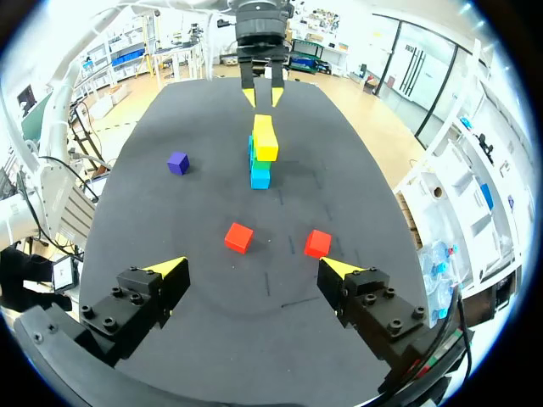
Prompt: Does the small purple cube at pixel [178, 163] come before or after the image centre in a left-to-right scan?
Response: before

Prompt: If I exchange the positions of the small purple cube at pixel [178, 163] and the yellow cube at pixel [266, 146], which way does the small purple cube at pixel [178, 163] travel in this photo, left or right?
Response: right

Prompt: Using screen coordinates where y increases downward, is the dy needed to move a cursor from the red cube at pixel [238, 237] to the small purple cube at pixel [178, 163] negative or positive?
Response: negative

